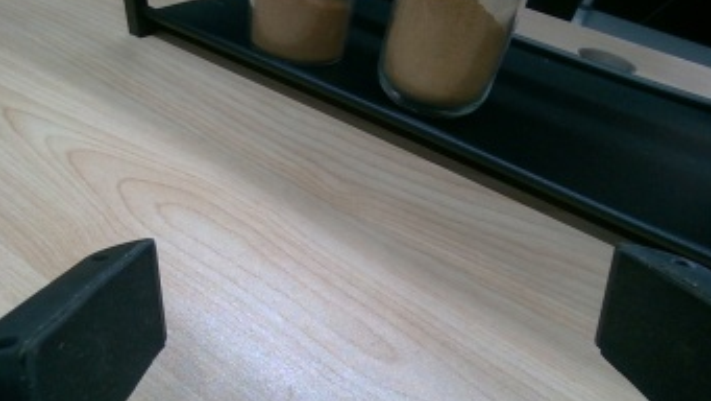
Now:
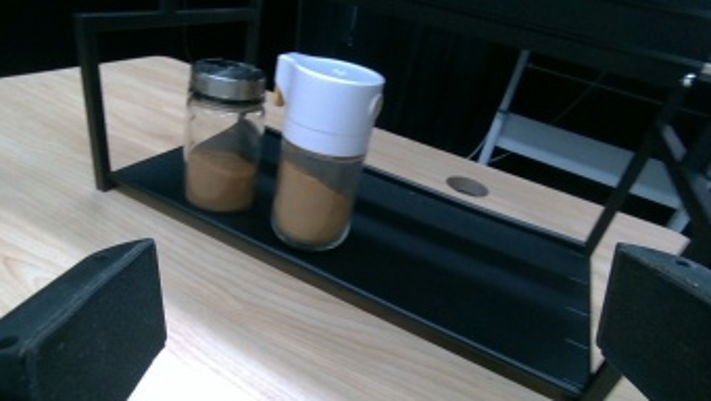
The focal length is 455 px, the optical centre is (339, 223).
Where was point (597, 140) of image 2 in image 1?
[695, 41]
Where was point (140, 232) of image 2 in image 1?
[193, 88]
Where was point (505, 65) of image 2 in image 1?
out of view
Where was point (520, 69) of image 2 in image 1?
out of view
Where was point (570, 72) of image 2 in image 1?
out of view
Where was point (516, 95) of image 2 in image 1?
out of view
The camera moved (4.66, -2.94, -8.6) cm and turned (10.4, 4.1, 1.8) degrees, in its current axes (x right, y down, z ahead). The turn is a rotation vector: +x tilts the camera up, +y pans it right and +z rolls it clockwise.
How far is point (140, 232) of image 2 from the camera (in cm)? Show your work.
Match in image 1: (193, 88)
Lens distortion: small
Corrected for the turn = (193, 88) rotated by (-10.4, -4.1, -1.8) degrees = (159, 177)
Parallax in y = 177 - 232 = -55 px
Pixels from centre = 177 - 223 = -46 px
Depth = (focal length * move down - pixels from centre * move ahead) / parallax = (455 * (-2.94) - (-46) * (-8.6)) / (-55) = (-1337.7 - 395.6) / (-55) = -1733.3 / (-55) = 31.5 cm
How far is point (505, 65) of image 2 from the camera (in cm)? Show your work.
Match in image 1: out of view, so can't triangulate
Depth ~ 163.6 cm
